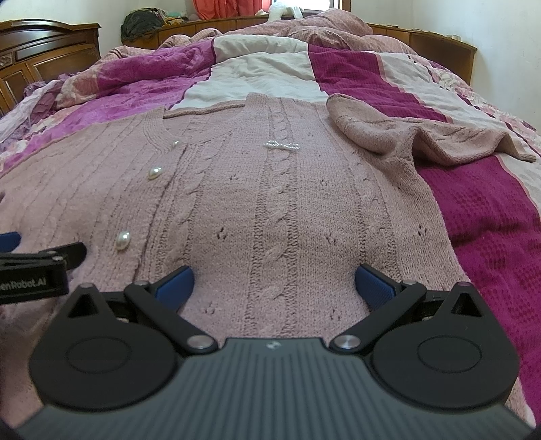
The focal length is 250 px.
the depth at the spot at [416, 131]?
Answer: 18.8cm
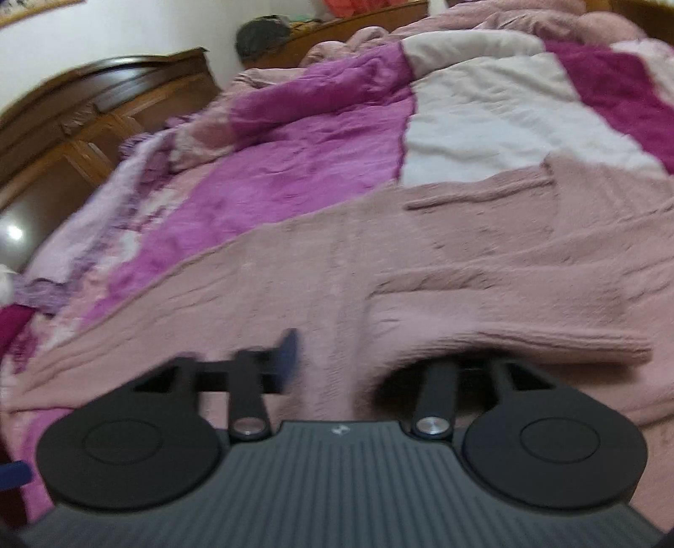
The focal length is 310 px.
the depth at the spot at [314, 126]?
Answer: 53.0cm
